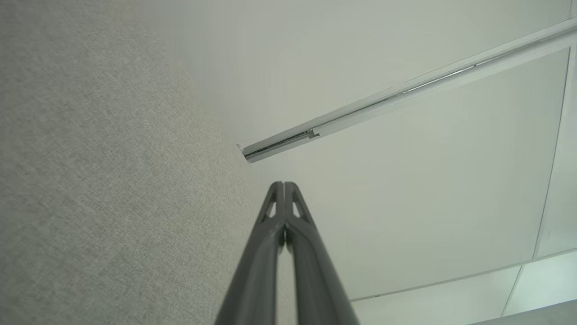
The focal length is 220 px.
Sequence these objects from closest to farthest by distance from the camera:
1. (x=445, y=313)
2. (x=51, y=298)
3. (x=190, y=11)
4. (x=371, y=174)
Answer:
(x=51, y=298)
(x=190, y=11)
(x=371, y=174)
(x=445, y=313)

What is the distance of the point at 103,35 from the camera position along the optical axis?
210 mm

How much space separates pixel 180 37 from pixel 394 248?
44.78 inches

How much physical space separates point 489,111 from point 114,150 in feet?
3.077

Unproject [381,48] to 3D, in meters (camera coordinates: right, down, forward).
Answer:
(0.259, -0.340, 0.604)

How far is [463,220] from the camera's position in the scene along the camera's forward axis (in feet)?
2.997

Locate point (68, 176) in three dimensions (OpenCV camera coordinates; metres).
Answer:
(-0.143, 0.003, 0.140)

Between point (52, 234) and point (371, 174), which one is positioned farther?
point (371, 174)

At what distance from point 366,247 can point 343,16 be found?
2.963ft

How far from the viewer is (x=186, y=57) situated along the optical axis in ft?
2.007

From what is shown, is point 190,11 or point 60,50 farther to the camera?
point 190,11

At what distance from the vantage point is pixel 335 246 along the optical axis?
3.340 feet

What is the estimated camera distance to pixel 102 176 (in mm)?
161

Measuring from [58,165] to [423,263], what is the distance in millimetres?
1315

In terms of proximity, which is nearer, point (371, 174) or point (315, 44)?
point (315, 44)

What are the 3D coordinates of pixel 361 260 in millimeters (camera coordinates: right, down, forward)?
(359, 428, 1070)

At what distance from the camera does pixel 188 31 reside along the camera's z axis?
577mm

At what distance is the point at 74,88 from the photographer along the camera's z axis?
0.163 metres

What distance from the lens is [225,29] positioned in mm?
576

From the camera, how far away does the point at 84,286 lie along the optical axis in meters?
0.129

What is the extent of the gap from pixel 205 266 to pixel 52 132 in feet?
0.545

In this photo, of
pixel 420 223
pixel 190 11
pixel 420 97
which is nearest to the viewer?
pixel 190 11

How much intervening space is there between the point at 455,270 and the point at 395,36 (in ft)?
3.738
